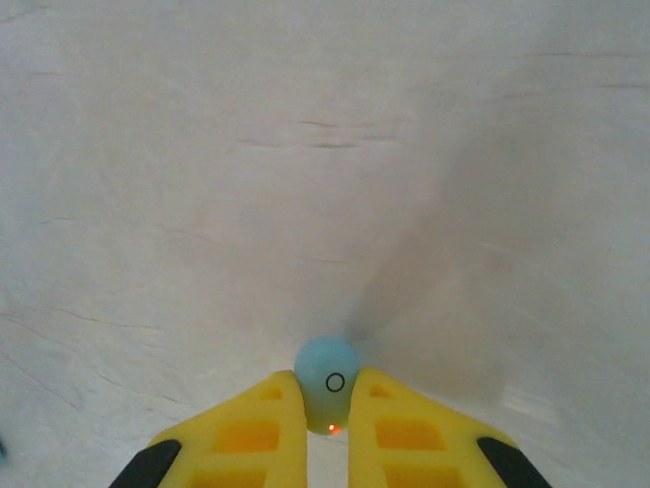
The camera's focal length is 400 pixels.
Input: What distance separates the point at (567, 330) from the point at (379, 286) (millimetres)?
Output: The segment joining the point at (567, 330) and the point at (379, 286) has a length of 40mm.
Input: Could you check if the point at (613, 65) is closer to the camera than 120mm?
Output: yes
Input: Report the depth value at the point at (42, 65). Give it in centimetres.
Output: Measured from the camera, the point at (42, 65) is 10.9cm away.
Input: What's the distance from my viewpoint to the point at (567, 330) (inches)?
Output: Seen from the camera, the point at (567, 330) lies at a depth of 3.2in.
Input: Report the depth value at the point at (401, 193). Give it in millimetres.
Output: From the lens, the point at (401, 193) is about 85mm away.
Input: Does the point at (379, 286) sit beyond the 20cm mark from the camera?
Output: no
